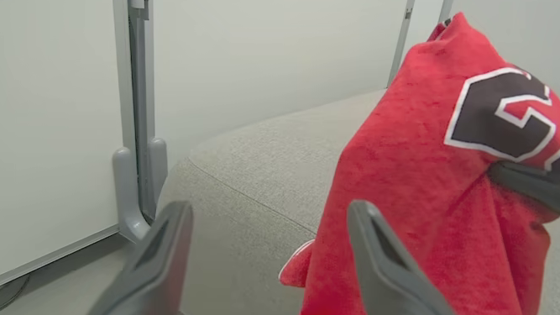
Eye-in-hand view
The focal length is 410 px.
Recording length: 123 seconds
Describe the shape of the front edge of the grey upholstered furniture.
Rounded and curved
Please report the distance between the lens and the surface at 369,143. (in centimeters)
approximately 20.3 cm
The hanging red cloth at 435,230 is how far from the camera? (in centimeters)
approximately 19.2 cm
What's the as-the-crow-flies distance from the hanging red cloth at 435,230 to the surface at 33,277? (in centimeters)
approximately 82.6 cm
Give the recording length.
123 seconds
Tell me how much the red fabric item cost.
I can't tell its price from the photo.
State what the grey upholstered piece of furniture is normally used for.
Sitting on
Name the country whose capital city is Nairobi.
Kenya
